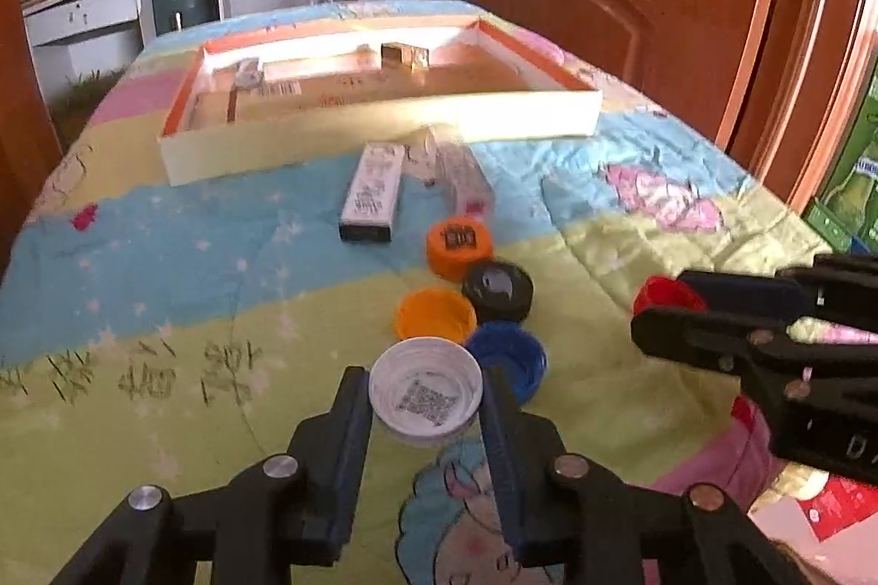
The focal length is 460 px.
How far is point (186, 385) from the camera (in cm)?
14.9
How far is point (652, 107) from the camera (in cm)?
38.4
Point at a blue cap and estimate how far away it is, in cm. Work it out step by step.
Location: (507, 347)
Endpoints: (479, 327), (540, 382)
Span in the image = sqrt((540 - 479)^2 + (382 - 327)^2) = 82 px
Real span: about 3.0 cm
Distance = focal length * real span / span in the image = 460 * 3.0 / 82 = 16.8 cm
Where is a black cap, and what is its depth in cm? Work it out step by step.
Location: (499, 291)
Endpoints: (462, 291), (533, 291)
Span in the image = 533 - 462 = 71 px
Real span: about 2.9 cm
Distance = focal length * real span / span in the image = 460 * 2.9 / 71 = 18.8 cm
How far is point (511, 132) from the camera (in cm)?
29.6
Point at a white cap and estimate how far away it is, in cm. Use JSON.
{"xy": [425, 384], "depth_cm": 11.9}
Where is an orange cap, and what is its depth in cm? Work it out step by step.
Location: (459, 241)
Endpoints: (430, 267), (483, 224)
Span in the image = sqrt((483 - 430)^2 + (267 - 224)^2) = 68 px
Real span: about 3.2 cm
Distance = focal length * real span / span in the image = 460 * 3.2 / 68 = 21.6 cm
